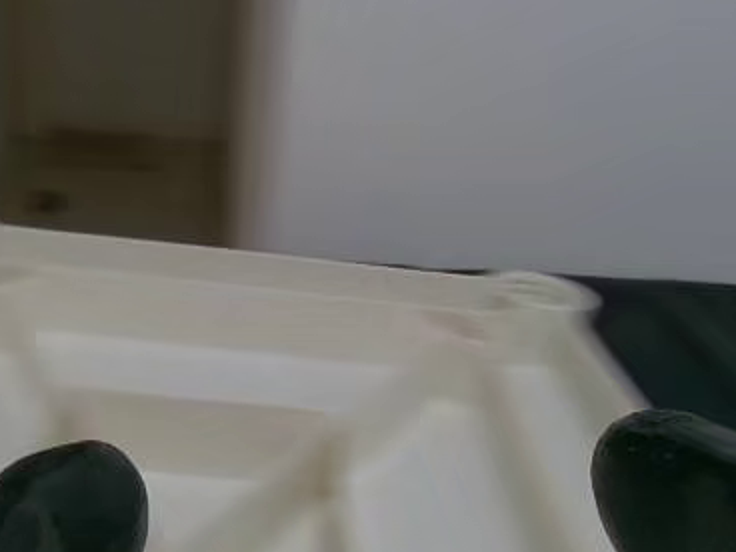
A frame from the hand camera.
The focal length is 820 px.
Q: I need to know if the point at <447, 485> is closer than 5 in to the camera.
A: No
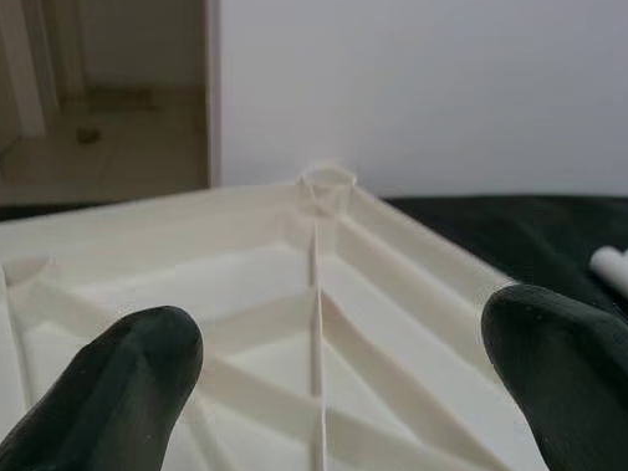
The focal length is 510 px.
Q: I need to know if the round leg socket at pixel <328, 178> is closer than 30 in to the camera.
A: Yes
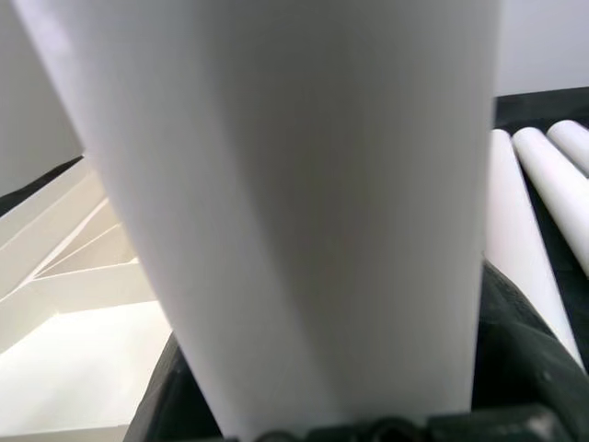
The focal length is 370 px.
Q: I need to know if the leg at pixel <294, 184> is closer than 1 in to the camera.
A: No
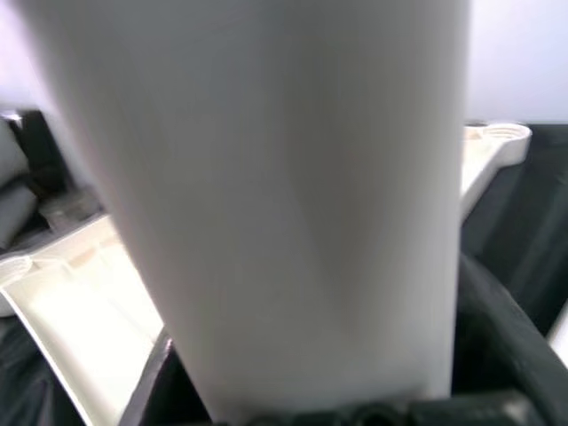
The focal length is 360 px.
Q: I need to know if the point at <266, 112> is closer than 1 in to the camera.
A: No
